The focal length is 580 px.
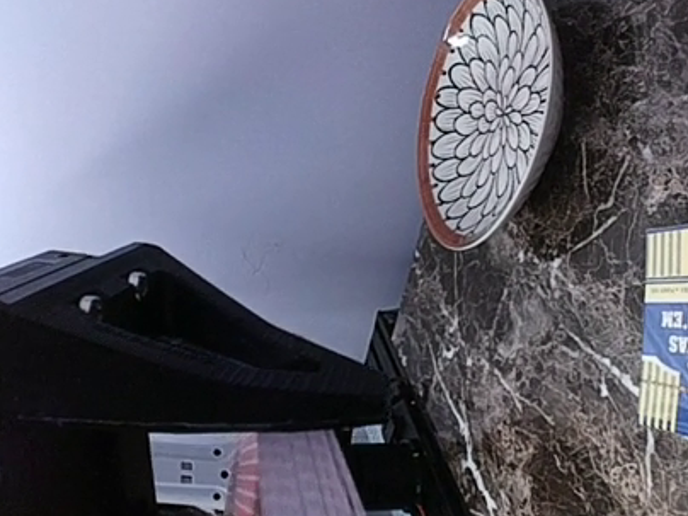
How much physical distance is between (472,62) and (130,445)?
0.402 metres

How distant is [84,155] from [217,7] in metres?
0.193

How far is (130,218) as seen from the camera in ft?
1.879

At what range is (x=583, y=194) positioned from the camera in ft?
1.066

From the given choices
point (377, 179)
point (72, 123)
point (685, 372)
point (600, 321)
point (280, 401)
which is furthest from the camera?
point (377, 179)

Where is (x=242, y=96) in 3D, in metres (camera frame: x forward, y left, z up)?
(0.538, 0.098, 0.154)

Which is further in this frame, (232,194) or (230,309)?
(232,194)

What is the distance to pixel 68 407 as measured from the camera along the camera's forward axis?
0.098m

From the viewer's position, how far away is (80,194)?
0.552 m

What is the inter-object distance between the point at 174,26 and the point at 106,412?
47.9cm

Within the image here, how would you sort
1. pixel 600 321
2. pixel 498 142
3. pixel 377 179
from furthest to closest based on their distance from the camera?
pixel 377 179 > pixel 498 142 > pixel 600 321

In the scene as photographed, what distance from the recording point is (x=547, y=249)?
14.10 inches

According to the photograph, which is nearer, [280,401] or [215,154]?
[280,401]

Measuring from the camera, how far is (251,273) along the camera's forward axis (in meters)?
0.623

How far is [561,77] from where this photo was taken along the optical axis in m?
0.310

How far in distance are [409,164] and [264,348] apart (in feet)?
1.606

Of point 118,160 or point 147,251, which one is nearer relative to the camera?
point 147,251

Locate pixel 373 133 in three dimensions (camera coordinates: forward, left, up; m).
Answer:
(0.578, -0.029, 0.125)

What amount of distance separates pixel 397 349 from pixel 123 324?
1.660 feet

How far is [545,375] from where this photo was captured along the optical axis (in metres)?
0.345

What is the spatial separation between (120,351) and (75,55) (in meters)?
0.492

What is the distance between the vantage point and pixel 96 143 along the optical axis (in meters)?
0.532

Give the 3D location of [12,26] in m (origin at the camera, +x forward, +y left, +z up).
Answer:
(0.465, 0.317, 0.217)
